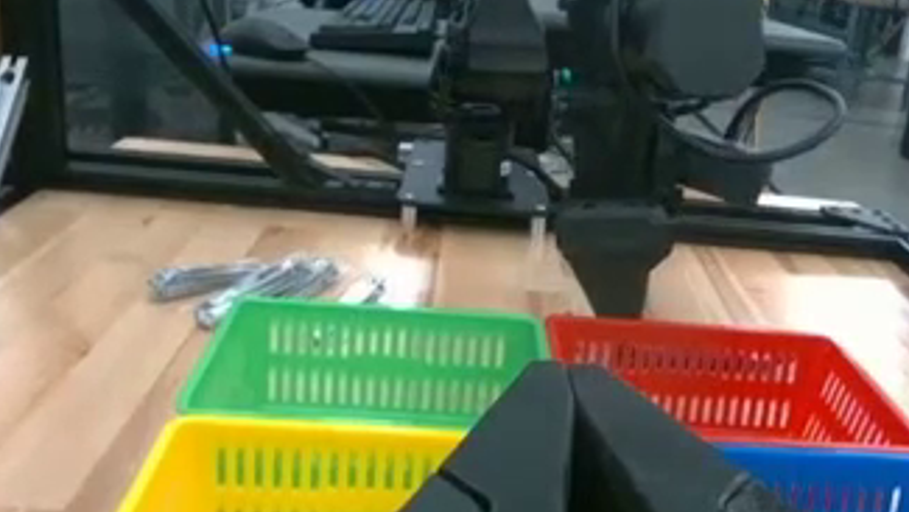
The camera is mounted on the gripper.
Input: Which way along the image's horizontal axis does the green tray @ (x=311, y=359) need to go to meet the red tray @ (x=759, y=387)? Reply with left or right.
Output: right
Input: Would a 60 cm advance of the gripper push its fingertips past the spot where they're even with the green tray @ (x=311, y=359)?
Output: yes
